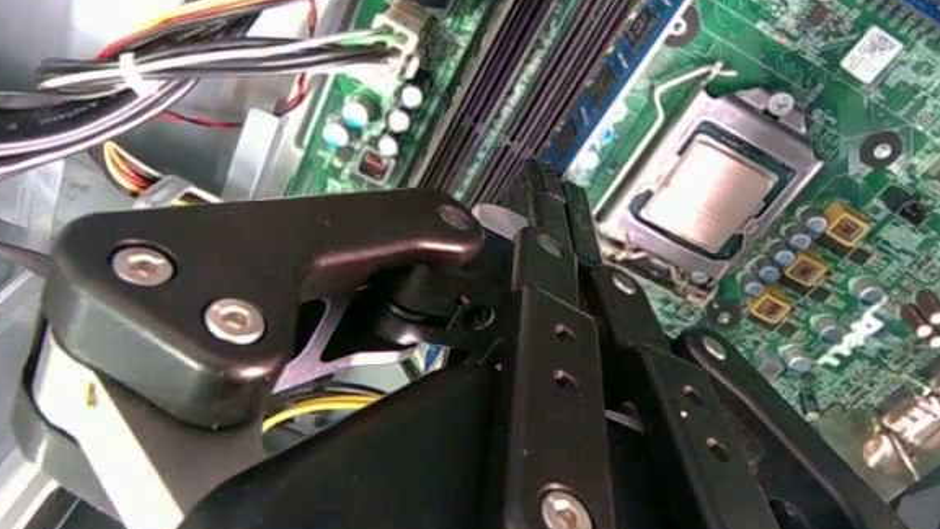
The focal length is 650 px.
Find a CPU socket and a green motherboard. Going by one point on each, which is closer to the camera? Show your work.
CPU socket: pixel (713, 178), depth: about 19.7 cm
Green motherboard: pixel (865, 301), depth: about 21.9 cm
Depths: 19.7 < 21.9
Answer: CPU socket
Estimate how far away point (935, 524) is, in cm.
19.4
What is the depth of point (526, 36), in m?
0.180
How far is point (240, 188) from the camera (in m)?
0.224
